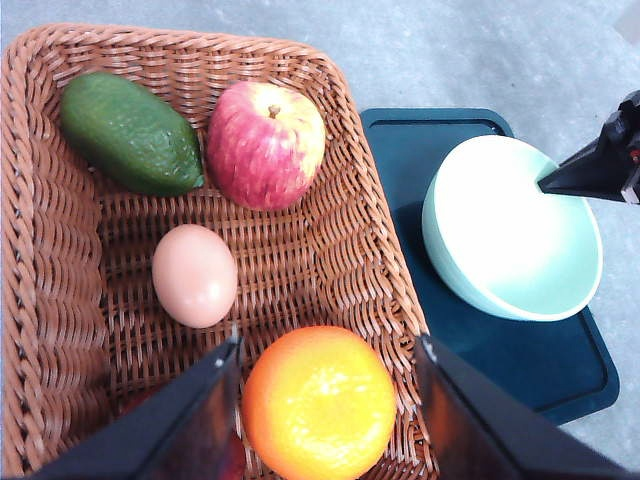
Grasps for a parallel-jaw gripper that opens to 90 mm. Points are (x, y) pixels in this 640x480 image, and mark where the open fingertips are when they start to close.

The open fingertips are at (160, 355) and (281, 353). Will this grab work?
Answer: No

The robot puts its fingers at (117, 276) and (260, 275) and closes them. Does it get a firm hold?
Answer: Yes

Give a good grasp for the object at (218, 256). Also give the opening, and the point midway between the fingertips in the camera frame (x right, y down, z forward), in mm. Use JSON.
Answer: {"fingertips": [[130, 282], [250, 285]], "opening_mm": 66, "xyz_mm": [-82, 26, 266]}

